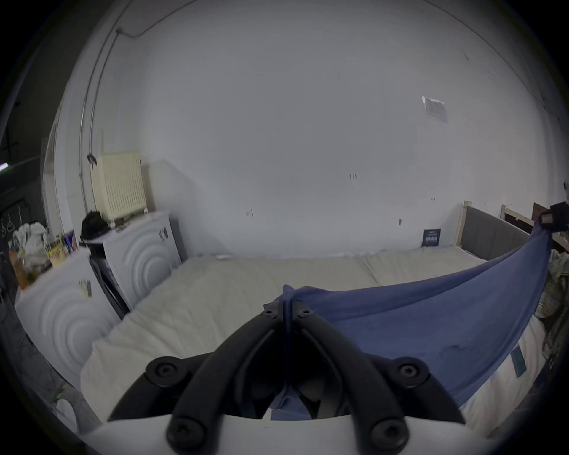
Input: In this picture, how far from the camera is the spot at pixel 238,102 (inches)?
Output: 33 inches or so.
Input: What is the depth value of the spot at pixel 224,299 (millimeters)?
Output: Depth: 659 millimeters.
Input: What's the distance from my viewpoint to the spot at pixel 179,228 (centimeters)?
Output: It's about 120 centimeters away.
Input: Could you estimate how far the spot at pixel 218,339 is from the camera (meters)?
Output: About 0.46 meters from the camera.
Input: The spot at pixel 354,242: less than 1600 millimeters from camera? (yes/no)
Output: Yes
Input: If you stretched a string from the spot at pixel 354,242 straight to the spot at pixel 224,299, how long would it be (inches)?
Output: Straight line: 32 inches.
